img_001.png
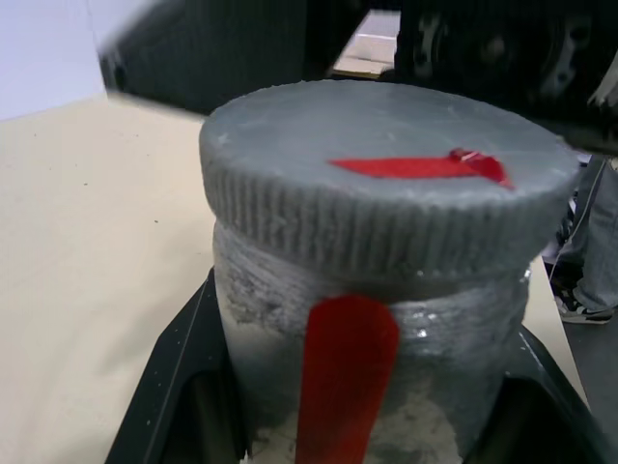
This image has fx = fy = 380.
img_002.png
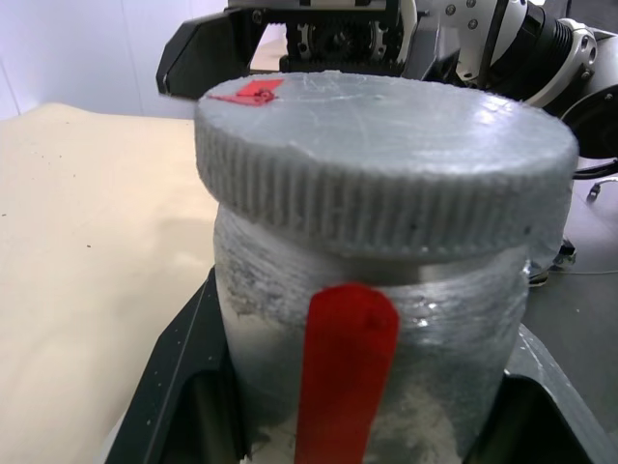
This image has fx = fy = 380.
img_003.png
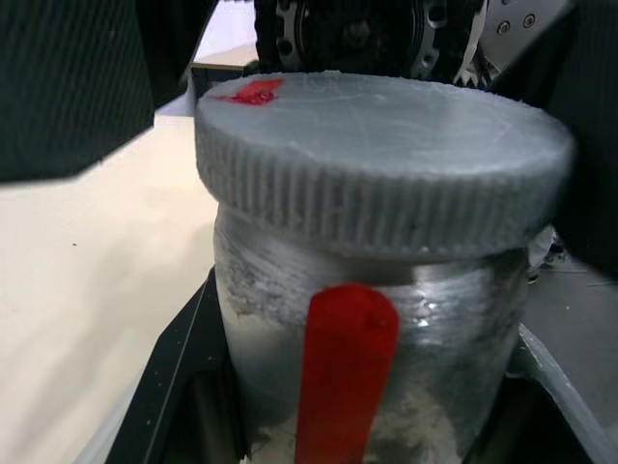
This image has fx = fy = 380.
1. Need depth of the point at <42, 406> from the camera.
That's 192 mm.
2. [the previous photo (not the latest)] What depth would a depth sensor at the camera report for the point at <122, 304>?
Close to 266 mm.
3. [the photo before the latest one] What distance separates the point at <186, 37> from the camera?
Looks like 127 mm.
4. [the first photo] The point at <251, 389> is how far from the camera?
It's about 61 mm away.
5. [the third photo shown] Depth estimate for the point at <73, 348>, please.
That's 223 mm.
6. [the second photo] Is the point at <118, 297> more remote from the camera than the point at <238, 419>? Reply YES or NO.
YES
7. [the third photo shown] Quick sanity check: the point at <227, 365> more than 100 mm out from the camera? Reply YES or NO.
NO
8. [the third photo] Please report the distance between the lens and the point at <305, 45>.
Roughly 103 mm.
